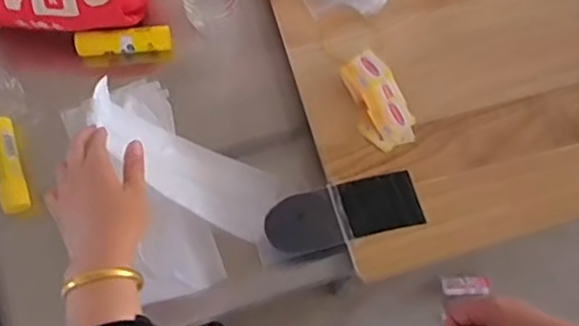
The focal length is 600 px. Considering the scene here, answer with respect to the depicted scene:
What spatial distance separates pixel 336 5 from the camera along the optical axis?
72.5cm

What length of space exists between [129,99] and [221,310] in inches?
10.86

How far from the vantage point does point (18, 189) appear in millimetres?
676

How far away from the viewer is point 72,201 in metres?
0.552

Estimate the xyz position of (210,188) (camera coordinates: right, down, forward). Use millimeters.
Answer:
(-89, 29, 683)

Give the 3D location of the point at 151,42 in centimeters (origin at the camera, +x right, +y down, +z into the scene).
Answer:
(-16.9, -14.8, 74.0)

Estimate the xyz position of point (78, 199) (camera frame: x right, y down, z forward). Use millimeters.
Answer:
(-193, 33, 551)

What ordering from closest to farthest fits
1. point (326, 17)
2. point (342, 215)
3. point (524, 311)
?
point (524, 311) < point (342, 215) < point (326, 17)

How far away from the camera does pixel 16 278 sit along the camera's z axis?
68.6cm

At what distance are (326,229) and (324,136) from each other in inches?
4.11

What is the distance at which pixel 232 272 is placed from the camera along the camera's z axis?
685mm

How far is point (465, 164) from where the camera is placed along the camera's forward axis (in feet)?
2.206

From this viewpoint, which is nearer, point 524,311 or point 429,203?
point 524,311

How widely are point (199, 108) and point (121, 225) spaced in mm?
293

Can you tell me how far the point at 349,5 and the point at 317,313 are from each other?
2.012 feet

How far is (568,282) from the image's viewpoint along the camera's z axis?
105.5 cm

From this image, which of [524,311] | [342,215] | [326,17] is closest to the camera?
[524,311]

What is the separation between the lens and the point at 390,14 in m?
0.718

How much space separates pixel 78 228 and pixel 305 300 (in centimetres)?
65.5

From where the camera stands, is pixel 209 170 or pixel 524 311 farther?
pixel 209 170

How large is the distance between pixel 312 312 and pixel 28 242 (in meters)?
0.565

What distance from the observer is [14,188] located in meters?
0.674
